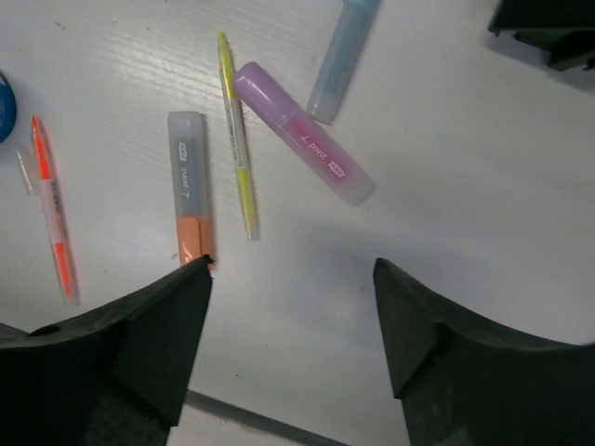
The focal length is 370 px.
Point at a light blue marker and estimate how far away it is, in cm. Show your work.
Position in the image: (339, 56)
Edge pixels: (326, 52), (357, 63)
Span in pixels = √((357 − 326)² + (63 − 52)²) = 33 px
Actual span ≈ 2.2 cm
Distance = focal length × actual span ÷ span in pixels = 370 × 2.2 ÷ 33 = 24.7 cm
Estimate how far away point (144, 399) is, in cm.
9.1
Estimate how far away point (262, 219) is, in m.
0.270
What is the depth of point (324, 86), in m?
0.241
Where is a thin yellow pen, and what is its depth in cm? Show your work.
Position in the image: (236, 149)
Edge pixels: (221, 30), (254, 240)
Span in pixels = √((254 − 221)² + (240 − 30)²) = 213 px
Actual span ≈ 14.6 cm
Distance = focal length × actual span ÷ span in pixels = 370 × 14.6 ÷ 213 = 25.4 cm
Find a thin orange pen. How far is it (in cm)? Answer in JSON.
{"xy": [51, 214], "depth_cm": 27.1}
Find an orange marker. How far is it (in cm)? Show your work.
Position in the image: (190, 190)
Edge pixels: (173, 188), (211, 185)
Span in pixels = √((211 − 173)² + (188 − 185)²) = 38 px
Actual span ≈ 2.6 cm
Distance = focal length × actual span ÷ span in pixels = 370 × 2.6 ÷ 38 = 25.3 cm
